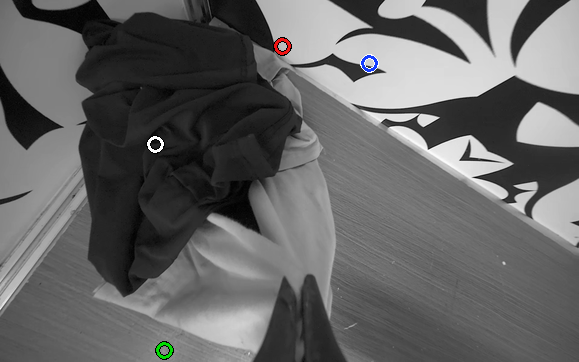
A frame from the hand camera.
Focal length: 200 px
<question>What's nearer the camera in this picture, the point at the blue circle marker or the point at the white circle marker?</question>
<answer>point at the white circle marker</answer>
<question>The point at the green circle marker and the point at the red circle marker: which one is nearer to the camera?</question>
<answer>point at the green circle marker</answer>
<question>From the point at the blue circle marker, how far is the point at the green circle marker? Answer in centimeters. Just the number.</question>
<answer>49.2</answer>
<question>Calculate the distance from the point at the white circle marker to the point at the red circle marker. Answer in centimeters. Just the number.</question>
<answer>28.7</answer>
